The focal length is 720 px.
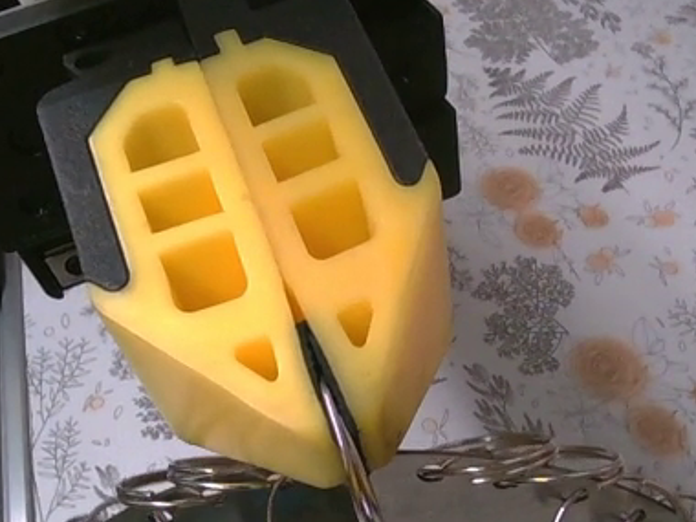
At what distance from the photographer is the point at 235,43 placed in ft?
0.376

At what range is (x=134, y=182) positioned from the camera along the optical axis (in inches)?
4.04

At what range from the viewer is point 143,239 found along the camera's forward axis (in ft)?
0.322

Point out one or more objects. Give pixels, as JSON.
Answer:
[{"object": "thin keyring", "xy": [369, 488]}]

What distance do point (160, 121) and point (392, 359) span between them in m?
0.052

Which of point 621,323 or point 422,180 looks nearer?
point 422,180

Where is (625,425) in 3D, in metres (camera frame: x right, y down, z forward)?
(0.143, 0.085, 0.367)

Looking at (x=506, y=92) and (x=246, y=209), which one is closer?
(x=246, y=209)

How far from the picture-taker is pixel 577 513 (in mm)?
331

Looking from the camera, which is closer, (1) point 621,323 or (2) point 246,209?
(2) point 246,209

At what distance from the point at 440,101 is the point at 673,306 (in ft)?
1.026

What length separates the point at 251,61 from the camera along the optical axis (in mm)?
112

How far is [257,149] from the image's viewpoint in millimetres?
104

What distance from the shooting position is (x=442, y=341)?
108 mm

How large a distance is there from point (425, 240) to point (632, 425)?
315 millimetres

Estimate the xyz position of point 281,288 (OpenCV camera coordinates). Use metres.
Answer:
(-0.009, 0.004, 0.094)

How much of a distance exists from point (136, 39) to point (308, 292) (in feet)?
0.197

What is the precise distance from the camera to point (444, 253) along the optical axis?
0.103 m
